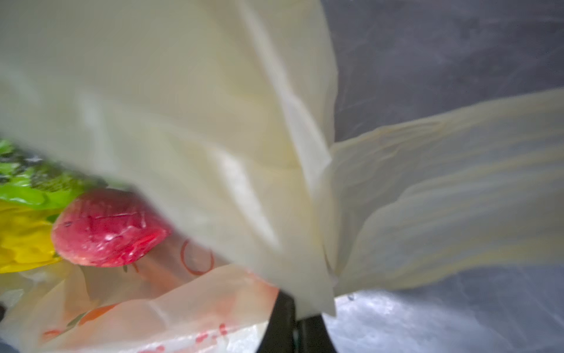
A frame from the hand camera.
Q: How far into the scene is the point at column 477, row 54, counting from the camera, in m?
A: 0.089 m
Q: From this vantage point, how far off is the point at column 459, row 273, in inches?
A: 3.7 in
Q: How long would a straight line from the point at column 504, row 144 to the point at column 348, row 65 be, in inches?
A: 3.1 in
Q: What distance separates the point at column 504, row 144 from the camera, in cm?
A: 8.7 cm
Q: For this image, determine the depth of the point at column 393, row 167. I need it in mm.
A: 101 mm
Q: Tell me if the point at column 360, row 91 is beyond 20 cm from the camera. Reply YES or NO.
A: NO
